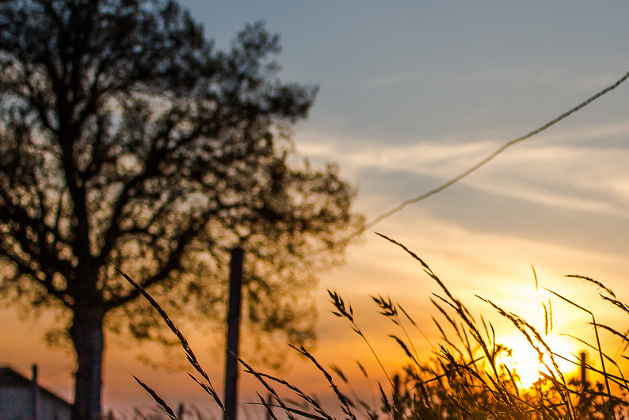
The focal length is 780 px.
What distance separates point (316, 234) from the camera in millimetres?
21893

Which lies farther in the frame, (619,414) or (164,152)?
(164,152)

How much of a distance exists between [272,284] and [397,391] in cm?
1924

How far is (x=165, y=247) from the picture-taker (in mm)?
21754

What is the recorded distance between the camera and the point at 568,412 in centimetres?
186

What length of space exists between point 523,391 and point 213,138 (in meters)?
20.5

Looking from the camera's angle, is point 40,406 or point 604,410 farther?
point 40,406

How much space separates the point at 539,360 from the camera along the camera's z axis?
1.95 meters

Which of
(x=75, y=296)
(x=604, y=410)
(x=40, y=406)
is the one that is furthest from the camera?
(x=40, y=406)

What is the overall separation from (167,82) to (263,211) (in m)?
4.32

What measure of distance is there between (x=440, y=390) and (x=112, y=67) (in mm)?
21679

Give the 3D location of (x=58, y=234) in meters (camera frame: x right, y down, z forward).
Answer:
(-6.69, 0.73, 21.68)

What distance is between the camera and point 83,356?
20453mm

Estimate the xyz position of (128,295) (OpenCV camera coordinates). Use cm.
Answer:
(-481, 230, 2108)

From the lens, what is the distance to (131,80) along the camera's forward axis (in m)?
22.4

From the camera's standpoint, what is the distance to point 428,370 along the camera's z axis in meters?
2.12

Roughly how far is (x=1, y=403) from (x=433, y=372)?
59.2 m

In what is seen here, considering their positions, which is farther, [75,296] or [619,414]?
[75,296]

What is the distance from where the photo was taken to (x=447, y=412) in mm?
2746

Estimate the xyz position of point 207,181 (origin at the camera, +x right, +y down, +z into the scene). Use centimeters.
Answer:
(-284, -73, 2185)

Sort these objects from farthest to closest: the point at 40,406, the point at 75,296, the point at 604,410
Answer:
the point at 40,406
the point at 75,296
the point at 604,410

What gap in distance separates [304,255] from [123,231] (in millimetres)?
4832

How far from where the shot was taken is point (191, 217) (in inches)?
859
